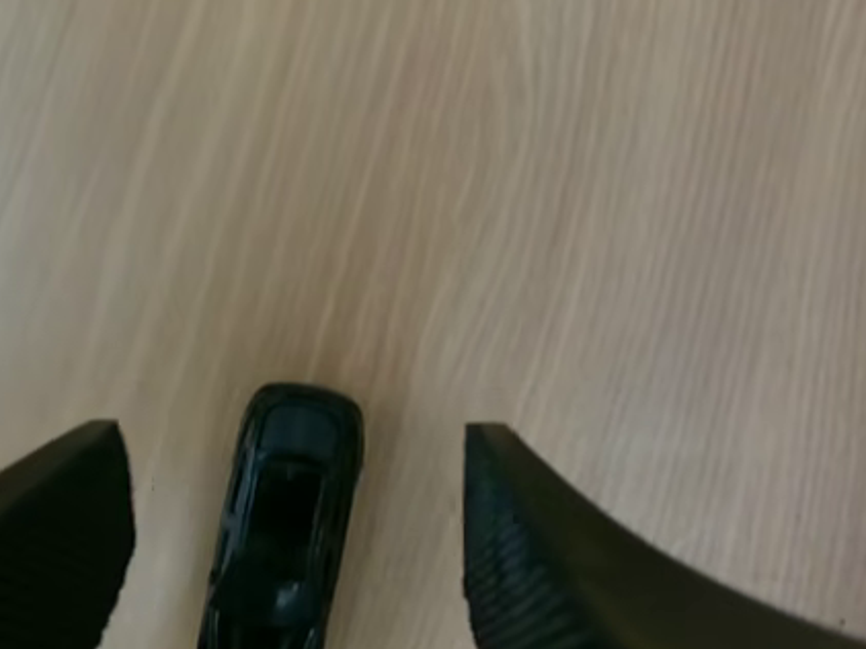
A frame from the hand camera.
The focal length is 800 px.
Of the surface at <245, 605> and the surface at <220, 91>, the surface at <245, 605> is higher.
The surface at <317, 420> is two centimetres above the work surface.
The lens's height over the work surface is nineteen centimetres.
